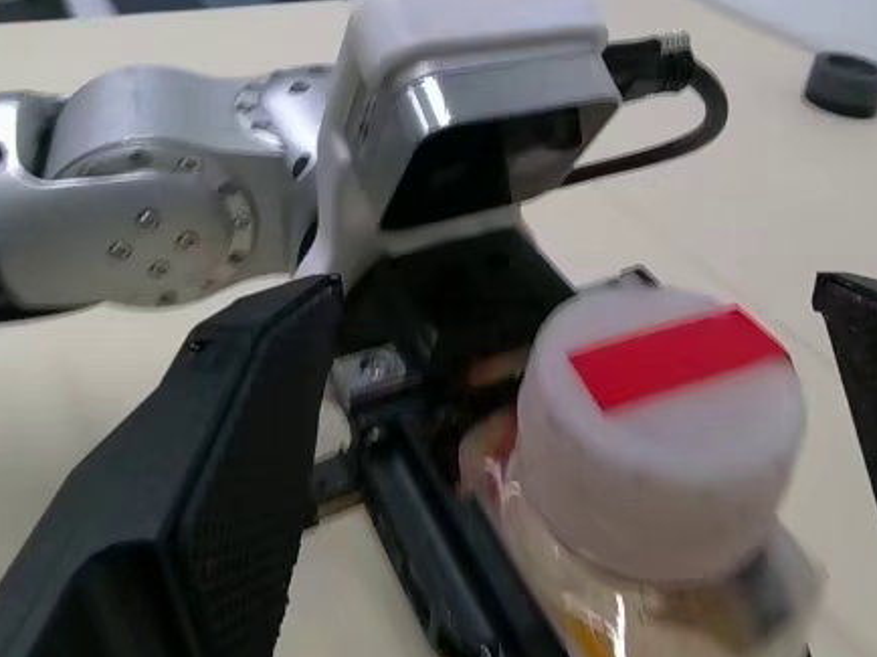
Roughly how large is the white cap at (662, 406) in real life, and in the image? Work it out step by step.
Real span ≈ 4.1 cm
Edge pixels: (611, 570), (698, 295)
Apparent span = √((698 - 611)² + (570 - 295)²) = 288 px
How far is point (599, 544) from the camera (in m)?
0.105
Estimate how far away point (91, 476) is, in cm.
6.3
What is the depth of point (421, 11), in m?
0.134
